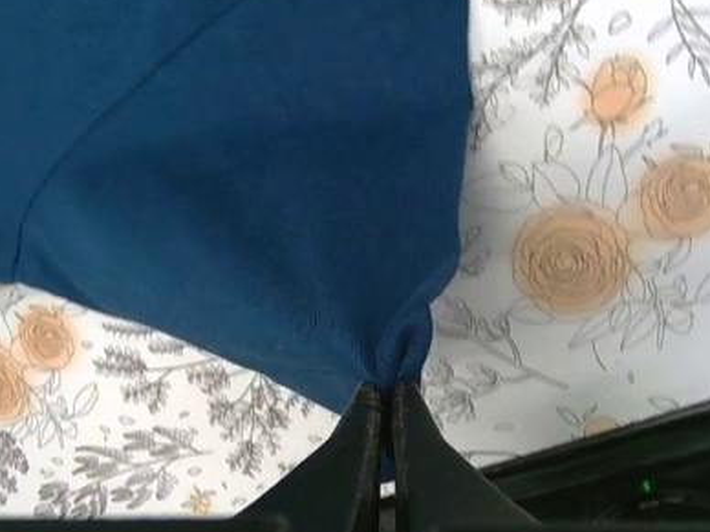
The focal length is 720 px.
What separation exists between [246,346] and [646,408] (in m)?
0.147

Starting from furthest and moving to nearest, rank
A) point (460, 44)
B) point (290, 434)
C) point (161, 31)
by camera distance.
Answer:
point (290, 434)
point (161, 31)
point (460, 44)

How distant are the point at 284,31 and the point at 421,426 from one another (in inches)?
6.57

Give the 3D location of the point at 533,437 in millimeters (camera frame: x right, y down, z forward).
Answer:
(67, 64, 263)

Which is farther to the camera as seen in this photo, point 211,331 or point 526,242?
point 211,331

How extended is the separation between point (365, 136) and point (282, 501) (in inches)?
6.87

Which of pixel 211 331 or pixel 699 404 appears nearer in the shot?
pixel 699 404

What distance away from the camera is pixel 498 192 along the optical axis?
0.240 m

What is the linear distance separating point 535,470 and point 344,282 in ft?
0.339

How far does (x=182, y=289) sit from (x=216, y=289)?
15 millimetres

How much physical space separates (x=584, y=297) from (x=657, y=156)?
0.170 feet

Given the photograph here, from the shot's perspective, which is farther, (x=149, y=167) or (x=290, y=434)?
(x=290, y=434)

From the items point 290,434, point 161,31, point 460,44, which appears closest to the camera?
point 460,44

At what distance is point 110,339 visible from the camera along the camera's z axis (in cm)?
30.4

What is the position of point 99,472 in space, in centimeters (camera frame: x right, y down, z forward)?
(-11.6, 9.4, 32.7)

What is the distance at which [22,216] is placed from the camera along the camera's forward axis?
0.292 meters

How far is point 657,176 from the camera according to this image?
22.4cm

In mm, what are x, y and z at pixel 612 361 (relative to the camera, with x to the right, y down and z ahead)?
(90, 33, 246)

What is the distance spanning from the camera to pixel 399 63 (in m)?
0.234

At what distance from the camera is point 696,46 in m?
0.211

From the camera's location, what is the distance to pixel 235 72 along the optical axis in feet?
0.823

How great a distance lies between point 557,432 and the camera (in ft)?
0.850

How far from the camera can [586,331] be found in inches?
9.65
